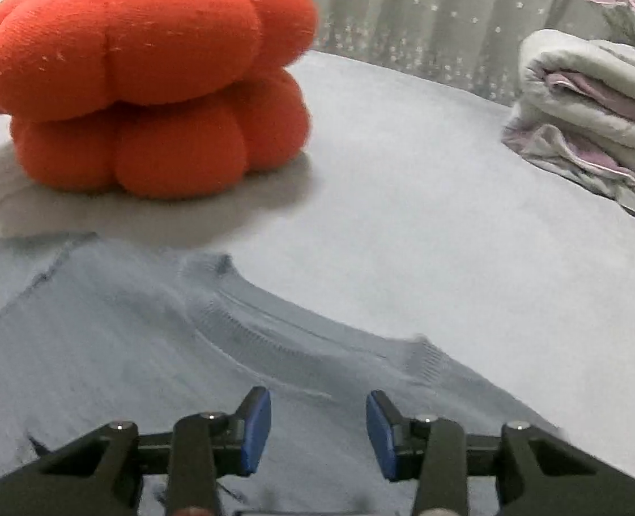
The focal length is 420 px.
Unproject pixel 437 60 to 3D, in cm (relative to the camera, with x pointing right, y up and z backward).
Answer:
(57.0, 96.2, -182.5)

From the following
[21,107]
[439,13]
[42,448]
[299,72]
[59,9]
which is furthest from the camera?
[439,13]

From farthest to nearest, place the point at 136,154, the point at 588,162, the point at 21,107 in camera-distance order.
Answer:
the point at 588,162 > the point at 136,154 > the point at 21,107

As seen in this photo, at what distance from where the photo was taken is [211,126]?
34.6 centimetres

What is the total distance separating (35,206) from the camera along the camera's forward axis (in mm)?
331

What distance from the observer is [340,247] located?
1.144ft

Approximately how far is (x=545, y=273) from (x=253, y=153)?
0.307 m

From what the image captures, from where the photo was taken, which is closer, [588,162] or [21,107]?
[21,107]

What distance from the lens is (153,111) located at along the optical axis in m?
0.324

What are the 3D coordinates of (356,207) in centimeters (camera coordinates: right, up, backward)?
(3.7, 4.9, -40.9)

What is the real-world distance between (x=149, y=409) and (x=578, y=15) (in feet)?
7.332

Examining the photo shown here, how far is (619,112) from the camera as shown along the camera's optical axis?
0.575 metres

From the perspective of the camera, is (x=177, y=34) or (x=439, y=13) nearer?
(x=177, y=34)

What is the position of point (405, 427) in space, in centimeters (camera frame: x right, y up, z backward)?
(2.1, -4.0, -9.4)

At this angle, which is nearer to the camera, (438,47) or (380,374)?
(380,374)

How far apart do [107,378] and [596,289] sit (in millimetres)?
441

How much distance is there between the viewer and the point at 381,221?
0.395 m

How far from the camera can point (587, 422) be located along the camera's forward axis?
23.1 centimetres

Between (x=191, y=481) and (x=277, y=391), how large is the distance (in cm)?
15.9

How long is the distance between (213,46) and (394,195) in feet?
0.829

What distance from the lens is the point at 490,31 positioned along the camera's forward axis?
65.83 inches

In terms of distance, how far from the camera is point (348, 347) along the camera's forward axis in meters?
0.253

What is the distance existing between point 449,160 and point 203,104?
0.369 meters
